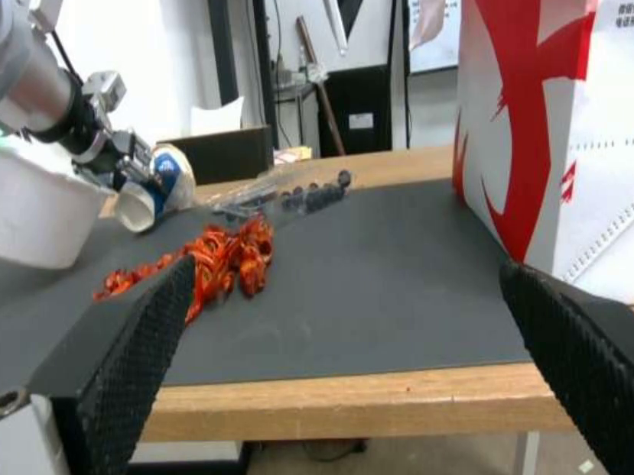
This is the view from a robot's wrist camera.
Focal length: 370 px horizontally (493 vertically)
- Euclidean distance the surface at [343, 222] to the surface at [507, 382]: 30 centimetres
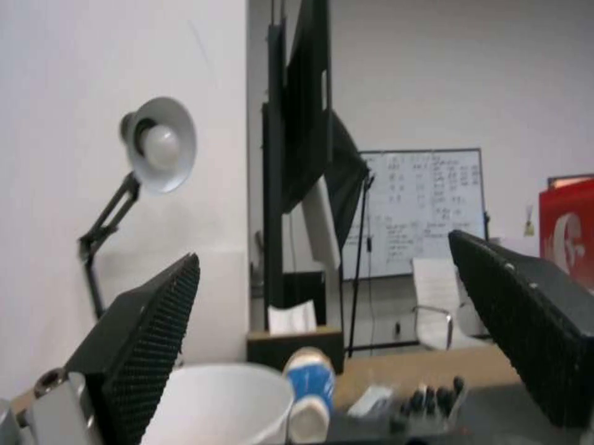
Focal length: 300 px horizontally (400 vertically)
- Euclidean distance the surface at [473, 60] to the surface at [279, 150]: 294 centimetres
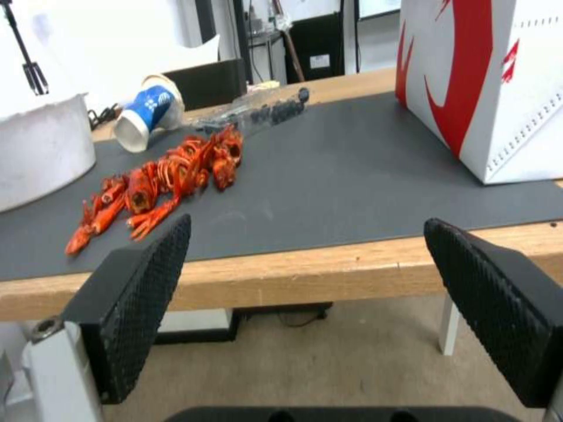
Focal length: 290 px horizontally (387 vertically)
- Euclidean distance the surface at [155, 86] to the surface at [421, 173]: 47 centimetres
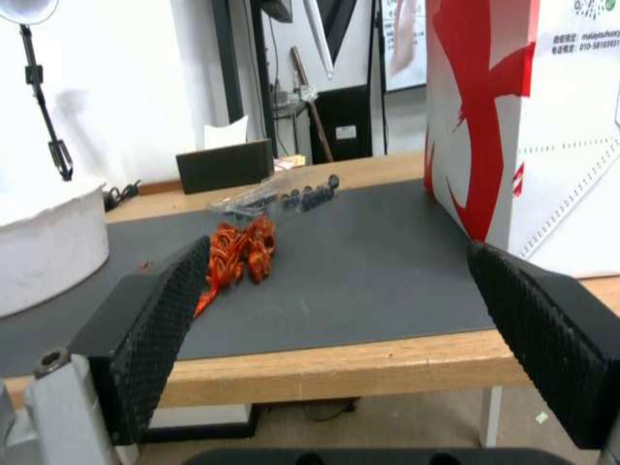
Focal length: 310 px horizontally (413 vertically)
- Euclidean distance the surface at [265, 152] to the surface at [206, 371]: 56 centimetres
